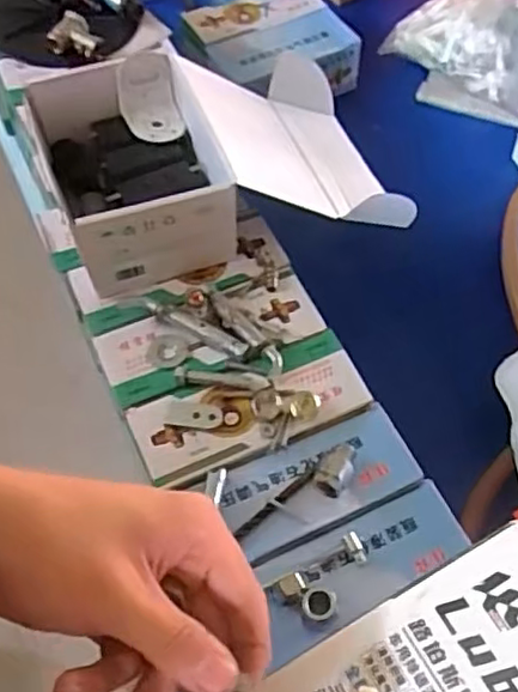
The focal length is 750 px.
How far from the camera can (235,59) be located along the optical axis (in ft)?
3.15

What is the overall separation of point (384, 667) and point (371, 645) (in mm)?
12

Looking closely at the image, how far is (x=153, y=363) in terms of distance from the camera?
24.03 inches

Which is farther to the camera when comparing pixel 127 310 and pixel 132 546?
pixel 127 310

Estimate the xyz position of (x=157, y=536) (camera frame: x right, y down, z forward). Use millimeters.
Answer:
(-41, 78, 307)

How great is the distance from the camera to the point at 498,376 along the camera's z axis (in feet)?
2.24

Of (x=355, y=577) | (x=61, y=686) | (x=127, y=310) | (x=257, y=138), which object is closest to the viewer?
(x=61, y=686)

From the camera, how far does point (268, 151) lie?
27.70 inches

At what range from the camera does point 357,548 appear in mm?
516

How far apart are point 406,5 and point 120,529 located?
1.01 meters

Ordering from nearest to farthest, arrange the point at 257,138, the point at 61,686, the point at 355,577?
the point at 61,686, the point at 355,577, the point at 257,138

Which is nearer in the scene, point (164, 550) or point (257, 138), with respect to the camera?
point (164, 550)

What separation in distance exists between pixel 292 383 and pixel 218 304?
3.82 inches

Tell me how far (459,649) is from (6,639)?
0.45m

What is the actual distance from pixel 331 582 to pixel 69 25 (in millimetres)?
639

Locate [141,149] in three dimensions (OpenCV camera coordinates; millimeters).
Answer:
(-102, -174, 689)

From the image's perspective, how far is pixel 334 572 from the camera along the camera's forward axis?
0.51m

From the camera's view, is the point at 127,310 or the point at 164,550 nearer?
the point at 164,550

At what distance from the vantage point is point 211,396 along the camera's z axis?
0.58 m

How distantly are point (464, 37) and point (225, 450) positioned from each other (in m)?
0.73

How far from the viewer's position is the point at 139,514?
309mm

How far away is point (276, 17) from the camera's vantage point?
3.298 feet

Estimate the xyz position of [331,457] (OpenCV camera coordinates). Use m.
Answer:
(0.054, 0.082, 0.540)
